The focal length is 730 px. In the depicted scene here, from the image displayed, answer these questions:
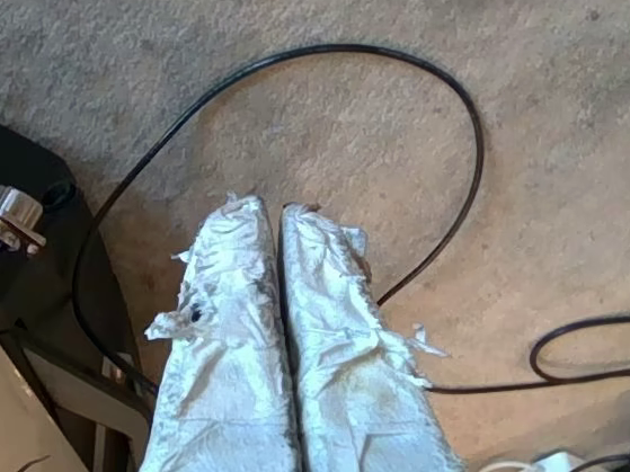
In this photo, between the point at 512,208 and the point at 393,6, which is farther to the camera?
the point at 512,208

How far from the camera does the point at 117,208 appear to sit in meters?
0.583

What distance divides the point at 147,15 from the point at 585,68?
0.307m

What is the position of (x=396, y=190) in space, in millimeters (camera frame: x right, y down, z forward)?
(62, -35, 599)

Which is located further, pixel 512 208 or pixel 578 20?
pixel 512 208

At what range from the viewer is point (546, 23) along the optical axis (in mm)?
517

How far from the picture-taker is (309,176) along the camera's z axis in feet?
1.893

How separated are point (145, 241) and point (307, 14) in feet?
0.795

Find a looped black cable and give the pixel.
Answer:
[468, 103]

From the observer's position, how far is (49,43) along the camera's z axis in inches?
18.83

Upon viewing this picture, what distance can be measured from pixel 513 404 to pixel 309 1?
57.4 centimetres

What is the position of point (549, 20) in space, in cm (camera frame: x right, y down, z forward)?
(15.3, -14.2, 51.6)

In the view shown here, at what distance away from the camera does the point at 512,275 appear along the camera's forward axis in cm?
69.6

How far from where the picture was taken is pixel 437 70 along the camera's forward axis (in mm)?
529

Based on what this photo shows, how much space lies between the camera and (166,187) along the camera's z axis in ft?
1.864

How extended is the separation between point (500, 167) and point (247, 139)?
0.661 ft

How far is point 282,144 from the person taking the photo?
0.555 m

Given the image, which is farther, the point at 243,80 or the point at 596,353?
the point at 596,353
